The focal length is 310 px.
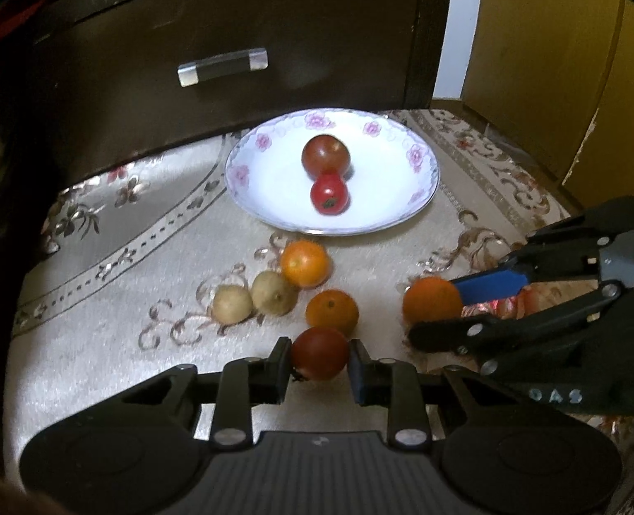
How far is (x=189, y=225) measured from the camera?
9.86 inches

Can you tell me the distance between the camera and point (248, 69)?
266 millimetres

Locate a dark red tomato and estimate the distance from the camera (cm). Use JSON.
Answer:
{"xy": [319, 351], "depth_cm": 13.7}

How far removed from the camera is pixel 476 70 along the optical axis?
717 mm

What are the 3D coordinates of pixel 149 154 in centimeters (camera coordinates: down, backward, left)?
(-12.3, -31.0, 19.6)

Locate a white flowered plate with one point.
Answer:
[275, 210]

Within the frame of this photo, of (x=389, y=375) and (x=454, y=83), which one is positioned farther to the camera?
(x=454, y=83)

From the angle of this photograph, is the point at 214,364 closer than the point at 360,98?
Yes

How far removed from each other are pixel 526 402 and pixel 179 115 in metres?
0.37

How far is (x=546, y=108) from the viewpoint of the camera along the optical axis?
1.775 ft

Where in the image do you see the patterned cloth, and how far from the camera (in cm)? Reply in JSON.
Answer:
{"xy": [109, 256], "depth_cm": 23.0}

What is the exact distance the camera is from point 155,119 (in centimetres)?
28.3

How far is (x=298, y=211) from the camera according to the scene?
9.73 inches

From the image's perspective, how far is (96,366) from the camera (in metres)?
0.17

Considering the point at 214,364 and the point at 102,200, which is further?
the point at 102,200

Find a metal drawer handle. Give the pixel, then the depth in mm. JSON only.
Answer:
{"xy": [222, 66], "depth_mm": 254}

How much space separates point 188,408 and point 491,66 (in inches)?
39.04

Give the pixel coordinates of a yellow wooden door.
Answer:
(565,70)

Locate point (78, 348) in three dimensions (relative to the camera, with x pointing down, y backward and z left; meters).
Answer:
(0.066, -0.173, 0.181)

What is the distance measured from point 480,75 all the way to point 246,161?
2.778ft

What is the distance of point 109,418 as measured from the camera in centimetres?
5.4

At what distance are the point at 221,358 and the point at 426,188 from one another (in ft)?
0.64
